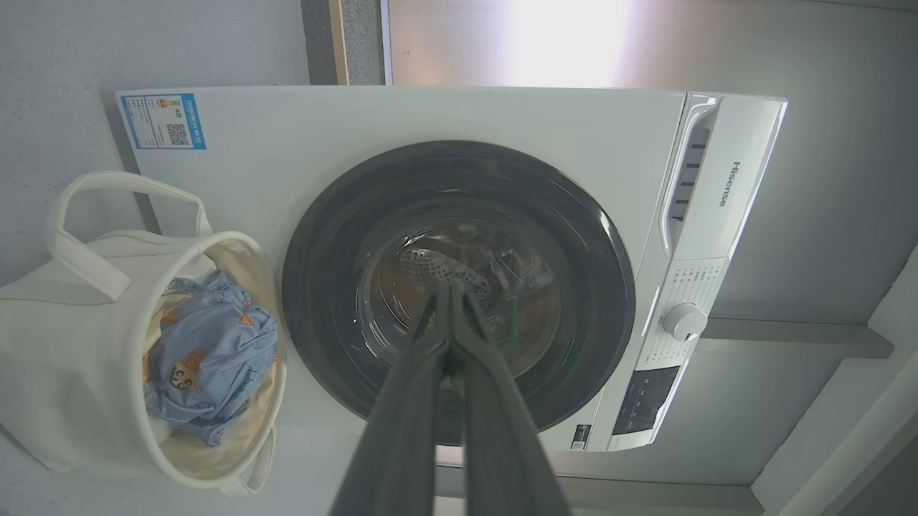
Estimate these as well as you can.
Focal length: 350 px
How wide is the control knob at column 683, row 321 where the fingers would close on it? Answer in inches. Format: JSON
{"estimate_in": 2.1}
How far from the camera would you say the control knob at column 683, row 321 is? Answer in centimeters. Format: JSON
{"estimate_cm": 47.4}
